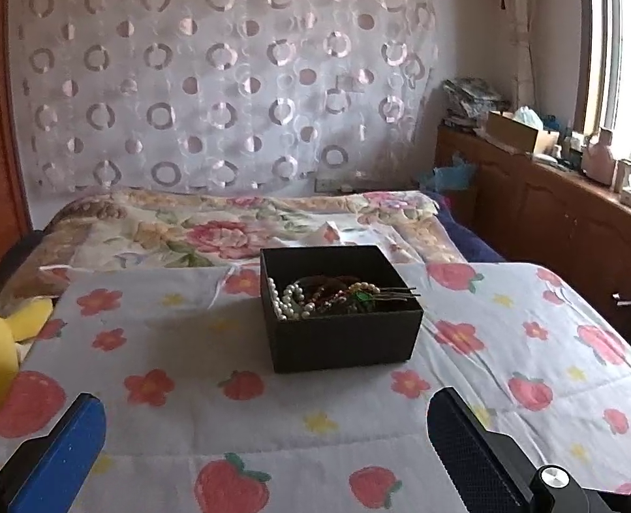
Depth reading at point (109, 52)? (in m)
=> 1.65 metres
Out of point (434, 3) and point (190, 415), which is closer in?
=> point (190, 415)
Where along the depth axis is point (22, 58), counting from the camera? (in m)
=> 1.49 metres
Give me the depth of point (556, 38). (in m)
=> 1.67 metres
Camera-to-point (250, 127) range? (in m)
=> 2.04 metres
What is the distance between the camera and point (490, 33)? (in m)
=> 2.08 metres
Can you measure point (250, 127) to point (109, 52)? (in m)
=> 0.86 metres
